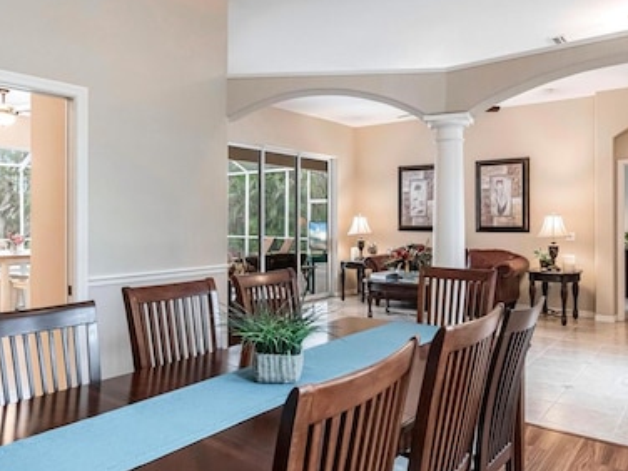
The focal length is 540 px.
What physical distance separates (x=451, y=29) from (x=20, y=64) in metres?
3.36

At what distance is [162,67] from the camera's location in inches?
143

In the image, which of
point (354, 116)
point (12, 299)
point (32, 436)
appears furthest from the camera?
point (354, 116)

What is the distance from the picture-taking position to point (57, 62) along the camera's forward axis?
120 inches

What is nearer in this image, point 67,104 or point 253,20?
point 67,104

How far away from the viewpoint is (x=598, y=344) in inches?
230

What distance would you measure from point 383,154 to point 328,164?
957 mm

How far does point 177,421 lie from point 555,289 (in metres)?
7.09

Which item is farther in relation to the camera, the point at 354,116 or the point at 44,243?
the point at 354,116

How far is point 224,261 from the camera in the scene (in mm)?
4160

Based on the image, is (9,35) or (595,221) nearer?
(9,35)

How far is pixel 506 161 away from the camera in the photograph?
783 centimetres

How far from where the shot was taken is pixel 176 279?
3.77m

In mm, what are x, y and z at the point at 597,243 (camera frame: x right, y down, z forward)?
(3648, 87, 7071)

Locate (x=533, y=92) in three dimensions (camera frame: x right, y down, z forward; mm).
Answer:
(2783, -1818, 6865)

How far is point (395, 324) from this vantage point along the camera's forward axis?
9.53 ft

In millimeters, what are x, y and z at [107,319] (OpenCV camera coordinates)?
(-1275, 517, 3372)

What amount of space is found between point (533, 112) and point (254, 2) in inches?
195

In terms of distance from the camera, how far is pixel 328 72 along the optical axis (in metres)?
4.24

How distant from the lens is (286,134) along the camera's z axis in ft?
26.8

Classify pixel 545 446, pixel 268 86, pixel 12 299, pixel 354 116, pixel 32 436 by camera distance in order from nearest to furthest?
pixel 32 436, pixel 545 446, pixel 268 86, pixel 12 299, pixel 354 116

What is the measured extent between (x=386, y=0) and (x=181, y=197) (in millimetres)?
2117

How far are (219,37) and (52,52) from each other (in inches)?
53.3
